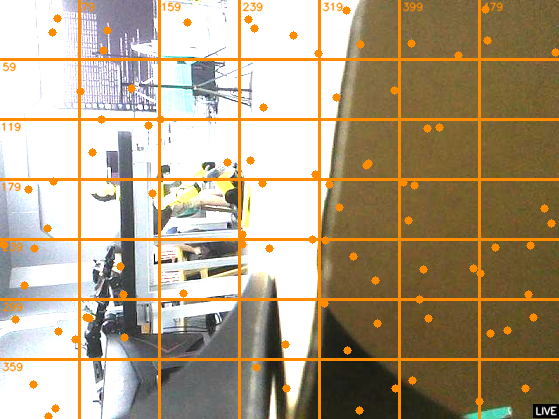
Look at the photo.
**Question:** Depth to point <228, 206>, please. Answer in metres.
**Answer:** 3.31m

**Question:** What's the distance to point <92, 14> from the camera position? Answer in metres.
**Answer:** 4.44m

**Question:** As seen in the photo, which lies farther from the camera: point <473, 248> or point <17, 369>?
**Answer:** point <17, 369>

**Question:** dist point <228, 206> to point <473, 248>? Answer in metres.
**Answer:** 3.25m

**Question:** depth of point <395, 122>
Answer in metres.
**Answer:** 0.08m

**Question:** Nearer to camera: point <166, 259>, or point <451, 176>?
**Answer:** point <451, 176>

